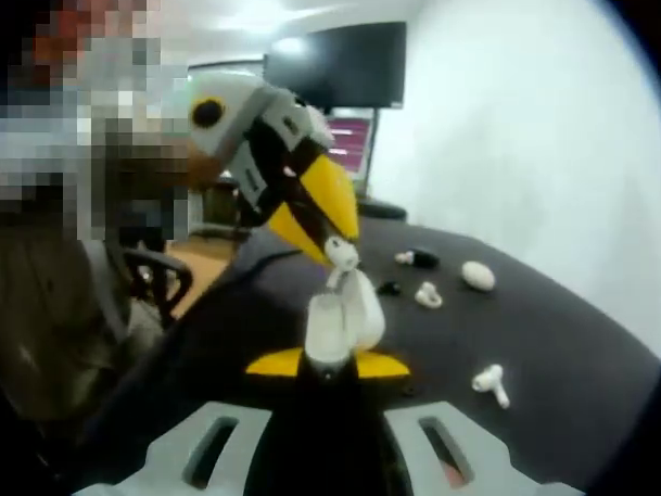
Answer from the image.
Please compare point (268, 312) and point (500, 106) and say which is nearer to the camera. Tell me briefly.
Answer: Point (268, 312) is the nearer one.
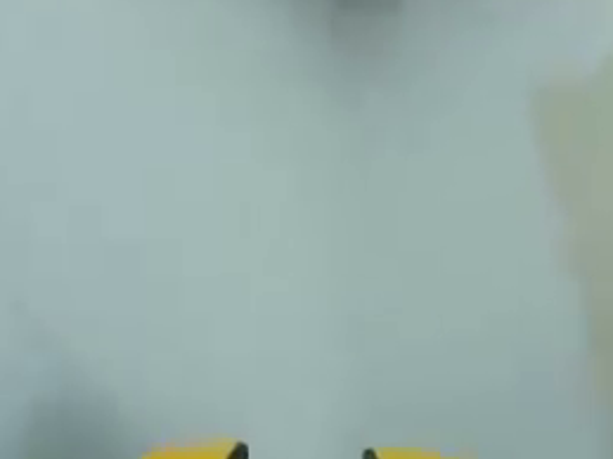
Please compare point (365, 270) and point (136, 119) and say which is nearer to the camera. Tell me briefly.
Answer: Point (136, 119) is the nearer one.
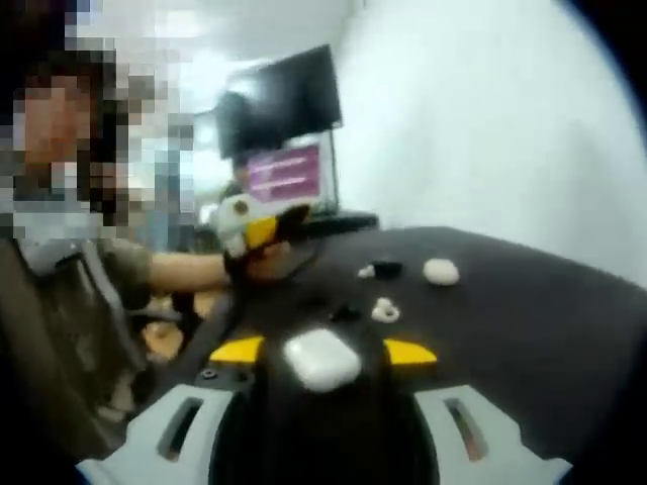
Please compare point (319, 229) and point (492, 282) and say which is nearer to the camera. Tell me briefly.
Answer: Point (492, 282) is the nearer one.
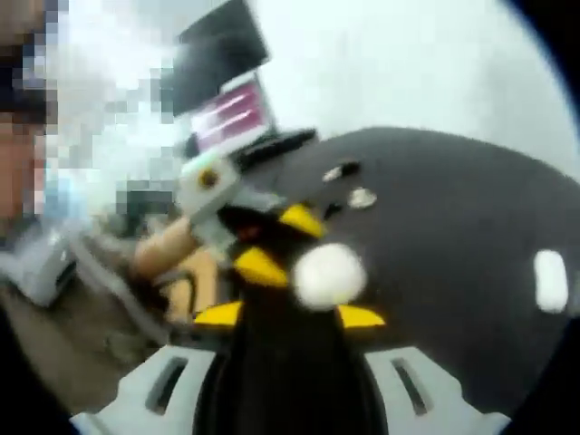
Please compare point (184, 209) and point (318, 206) and say which is nearer to the camera. Tell me briefly.
Answer: Point (184, 209) is the nearer one.
